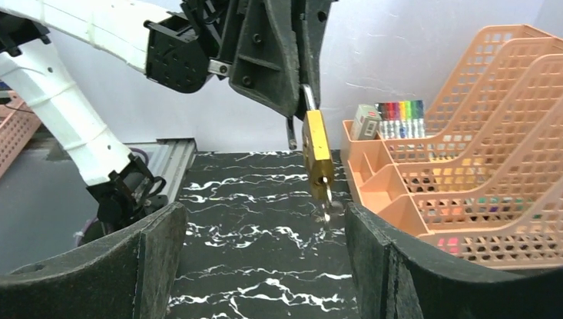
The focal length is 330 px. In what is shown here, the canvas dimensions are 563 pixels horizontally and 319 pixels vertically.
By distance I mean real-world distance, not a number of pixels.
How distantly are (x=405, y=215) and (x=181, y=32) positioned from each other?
1.359ft

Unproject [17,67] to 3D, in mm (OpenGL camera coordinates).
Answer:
(-312, 109, -392)

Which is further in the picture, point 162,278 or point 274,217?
point 274,217

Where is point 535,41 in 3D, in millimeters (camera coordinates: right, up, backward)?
(412, 190, -541)

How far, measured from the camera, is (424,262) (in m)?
0.078

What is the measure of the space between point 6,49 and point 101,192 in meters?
0.208

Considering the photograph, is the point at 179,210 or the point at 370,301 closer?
the point at 370,301

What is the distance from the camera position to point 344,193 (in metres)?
0.655

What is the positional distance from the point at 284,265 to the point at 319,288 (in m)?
0.066

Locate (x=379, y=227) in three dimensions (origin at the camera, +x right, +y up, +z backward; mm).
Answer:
(32, -22, -108)

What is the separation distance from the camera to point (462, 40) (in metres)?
0.686

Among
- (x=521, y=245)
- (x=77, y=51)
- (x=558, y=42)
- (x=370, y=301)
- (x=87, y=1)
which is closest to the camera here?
(x=370, y=301)

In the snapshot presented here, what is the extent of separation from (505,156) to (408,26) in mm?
308

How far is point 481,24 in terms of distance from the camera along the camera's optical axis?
66.9 centimetres

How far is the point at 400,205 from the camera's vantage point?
526mm

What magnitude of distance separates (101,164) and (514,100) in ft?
2.041

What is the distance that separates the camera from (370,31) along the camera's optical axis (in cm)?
67.5

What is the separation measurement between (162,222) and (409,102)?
0.671 meters

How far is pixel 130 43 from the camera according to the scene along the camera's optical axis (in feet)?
1.111

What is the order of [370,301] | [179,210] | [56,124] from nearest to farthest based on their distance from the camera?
[370,301], [179,210], [56,124]

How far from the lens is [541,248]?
48.1 cm

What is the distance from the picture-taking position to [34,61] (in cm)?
40.3

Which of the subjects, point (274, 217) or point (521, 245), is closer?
point (521, 245)
